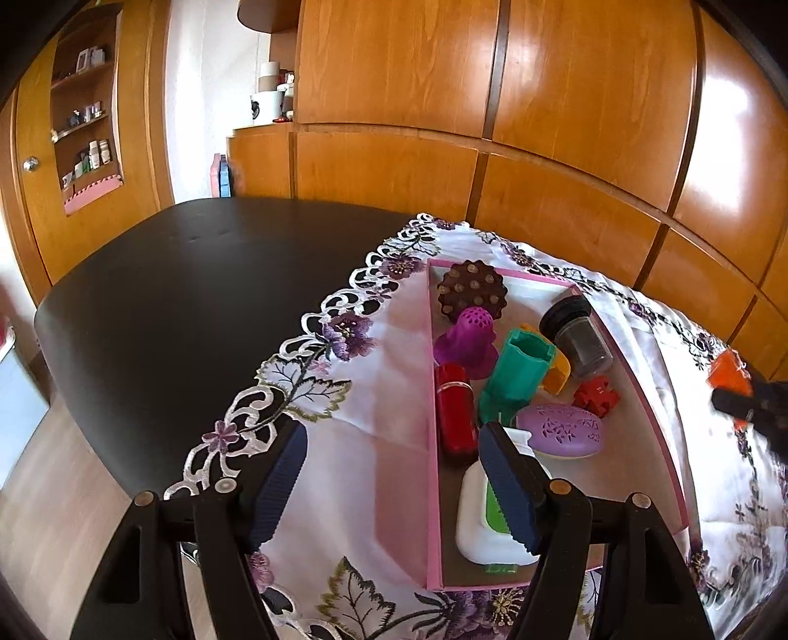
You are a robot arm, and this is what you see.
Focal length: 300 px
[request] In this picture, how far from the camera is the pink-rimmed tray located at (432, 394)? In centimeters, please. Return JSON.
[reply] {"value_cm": 18.5}
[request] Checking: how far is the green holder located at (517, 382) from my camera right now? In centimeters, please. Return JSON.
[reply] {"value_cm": 19.0}
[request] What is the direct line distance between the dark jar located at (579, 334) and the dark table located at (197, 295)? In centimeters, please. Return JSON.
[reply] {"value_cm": 40.1}
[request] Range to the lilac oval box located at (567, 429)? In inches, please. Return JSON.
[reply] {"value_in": 6.6}
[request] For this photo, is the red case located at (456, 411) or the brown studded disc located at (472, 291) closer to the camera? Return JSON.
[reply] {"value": "red case"}
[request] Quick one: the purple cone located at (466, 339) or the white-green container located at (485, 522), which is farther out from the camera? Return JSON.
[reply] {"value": "purple cone"}
